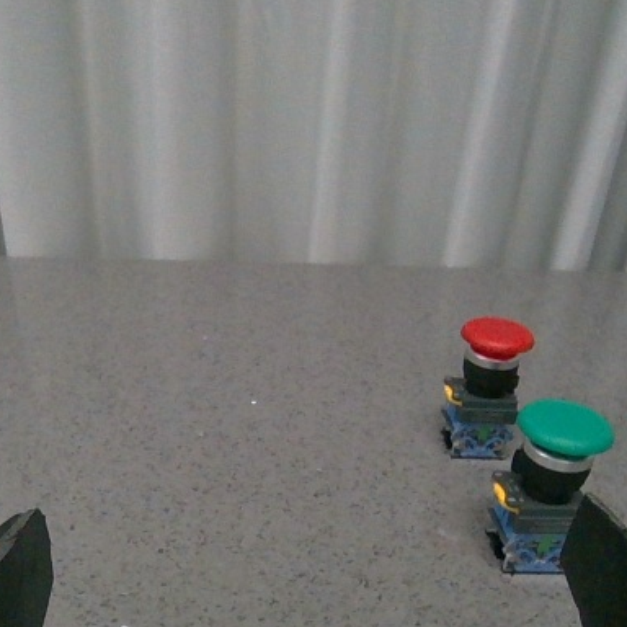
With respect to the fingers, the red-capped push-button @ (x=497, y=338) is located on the right.
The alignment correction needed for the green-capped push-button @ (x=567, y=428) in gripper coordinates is 127 millimetres right and 83 millimetres down.
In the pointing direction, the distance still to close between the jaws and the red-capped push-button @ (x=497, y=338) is 233 millimetres.
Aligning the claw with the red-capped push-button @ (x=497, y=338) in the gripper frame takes 128 millimetres right and 83 millimetres down.
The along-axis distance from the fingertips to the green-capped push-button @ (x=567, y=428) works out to 147 millimetres.
